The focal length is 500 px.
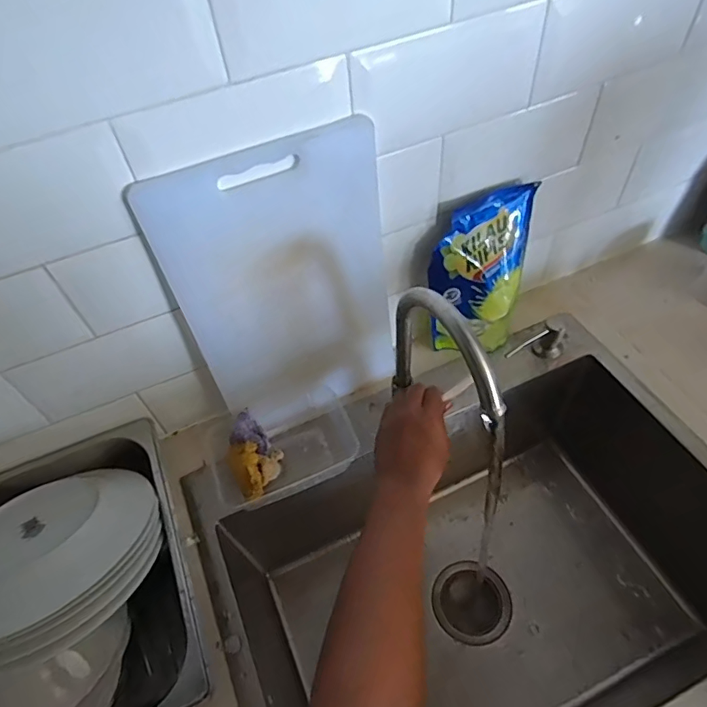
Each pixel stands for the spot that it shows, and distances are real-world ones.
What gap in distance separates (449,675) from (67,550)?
1.660 feet

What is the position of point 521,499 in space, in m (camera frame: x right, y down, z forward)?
(0.268, 0.234, 0.797)

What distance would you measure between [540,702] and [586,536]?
0.788 feet

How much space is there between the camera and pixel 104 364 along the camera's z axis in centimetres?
55.7

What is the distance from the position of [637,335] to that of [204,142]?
623mm

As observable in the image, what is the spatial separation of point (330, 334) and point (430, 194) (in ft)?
0.668

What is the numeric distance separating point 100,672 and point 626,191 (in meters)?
0.861

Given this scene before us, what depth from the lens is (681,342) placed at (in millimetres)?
722

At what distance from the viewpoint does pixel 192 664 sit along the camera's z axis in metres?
0.443

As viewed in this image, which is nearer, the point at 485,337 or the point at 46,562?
the point at 46,562

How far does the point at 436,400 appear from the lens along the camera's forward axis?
0.540 m

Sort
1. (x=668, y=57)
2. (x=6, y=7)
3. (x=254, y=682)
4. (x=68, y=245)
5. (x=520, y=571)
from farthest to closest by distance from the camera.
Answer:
(x=520, y=571) → (x=668, y=57) → (x=254, y=682) → (x=68, y=245) → (x=6, y=7)

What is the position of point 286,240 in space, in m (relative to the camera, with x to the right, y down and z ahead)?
(-0.069, -0.115, 0.506)

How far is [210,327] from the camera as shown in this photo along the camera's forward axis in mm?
523

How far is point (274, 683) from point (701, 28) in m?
0.859

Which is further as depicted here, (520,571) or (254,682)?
(520,571)

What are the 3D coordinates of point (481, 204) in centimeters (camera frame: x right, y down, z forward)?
(15.0, -17.5, 58.9)

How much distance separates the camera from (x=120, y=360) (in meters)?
0.562

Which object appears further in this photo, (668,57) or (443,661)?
(443,661)

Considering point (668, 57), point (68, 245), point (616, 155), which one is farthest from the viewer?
point (616, 155)

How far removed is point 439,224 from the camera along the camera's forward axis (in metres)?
0.604

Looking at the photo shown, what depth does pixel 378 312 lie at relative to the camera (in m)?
0.628

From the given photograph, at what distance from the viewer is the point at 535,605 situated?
0.711 m
